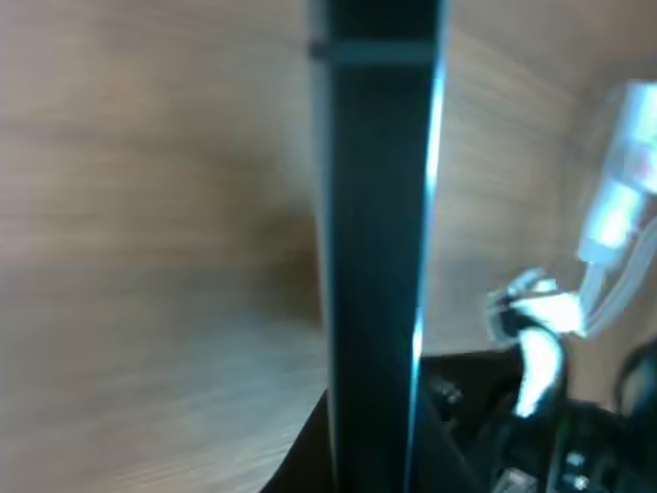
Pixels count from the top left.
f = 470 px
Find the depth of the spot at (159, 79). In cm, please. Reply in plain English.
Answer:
In this image, the depth of the spot at (159, 79) is roughly 19.9 cm.
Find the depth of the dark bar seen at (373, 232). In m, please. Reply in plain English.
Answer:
The camera sees the dark bar seen at (373, 232) at a depth of 0.047 m.
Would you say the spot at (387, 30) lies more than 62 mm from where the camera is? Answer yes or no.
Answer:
No
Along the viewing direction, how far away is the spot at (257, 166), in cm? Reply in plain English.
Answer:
The spot at (257, 166) sits 23.9 cm from the camera.
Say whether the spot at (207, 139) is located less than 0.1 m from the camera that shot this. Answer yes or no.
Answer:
No
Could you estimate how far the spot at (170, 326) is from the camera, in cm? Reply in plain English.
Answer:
The spot at (170, 326) has a depth from the camera of 24.4 cm.
